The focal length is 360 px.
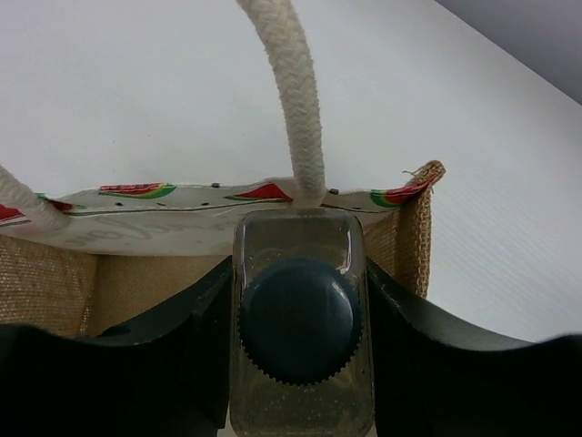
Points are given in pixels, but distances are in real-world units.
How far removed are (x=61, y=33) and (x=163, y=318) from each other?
1.234 feet

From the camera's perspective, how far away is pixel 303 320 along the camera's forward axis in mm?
95

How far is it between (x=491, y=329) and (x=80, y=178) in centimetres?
35.2

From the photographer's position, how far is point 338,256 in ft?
0.400

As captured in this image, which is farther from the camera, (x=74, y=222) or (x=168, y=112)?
(x=168, y=112)

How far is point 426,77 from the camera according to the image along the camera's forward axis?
1.074 feet

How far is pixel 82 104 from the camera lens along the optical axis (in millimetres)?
316

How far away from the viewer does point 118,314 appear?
10.35 inches

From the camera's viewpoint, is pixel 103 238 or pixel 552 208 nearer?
pixel 103 238

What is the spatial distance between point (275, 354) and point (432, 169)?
0.286ft

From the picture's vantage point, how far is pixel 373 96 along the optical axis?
321 mm

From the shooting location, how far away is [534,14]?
315 mm

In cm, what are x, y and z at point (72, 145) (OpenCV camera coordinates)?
(-19.4, -6.4, 30.5)

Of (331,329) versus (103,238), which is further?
(103,238)

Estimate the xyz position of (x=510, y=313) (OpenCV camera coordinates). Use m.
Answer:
(0.165, 0.073, 0.271)

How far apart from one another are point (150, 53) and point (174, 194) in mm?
257

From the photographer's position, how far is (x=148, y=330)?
2.93 inches

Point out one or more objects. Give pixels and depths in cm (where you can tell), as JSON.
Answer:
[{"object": "clear bottle", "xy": [300, 320]}, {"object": "cream handle", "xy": [293, 101], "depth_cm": 9.2}]
